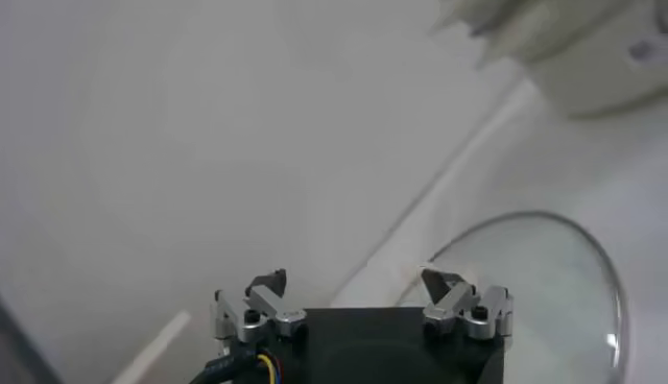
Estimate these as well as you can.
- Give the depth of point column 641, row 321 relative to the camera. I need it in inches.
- 7.5 in.
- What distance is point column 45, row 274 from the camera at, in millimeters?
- 630 mm.
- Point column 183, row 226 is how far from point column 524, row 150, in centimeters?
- 57.1 cm.
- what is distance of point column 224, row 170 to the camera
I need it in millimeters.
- 629 mm.
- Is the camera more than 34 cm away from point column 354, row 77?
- Yes.
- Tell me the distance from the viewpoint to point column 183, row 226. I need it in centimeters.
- 63.8 cm.
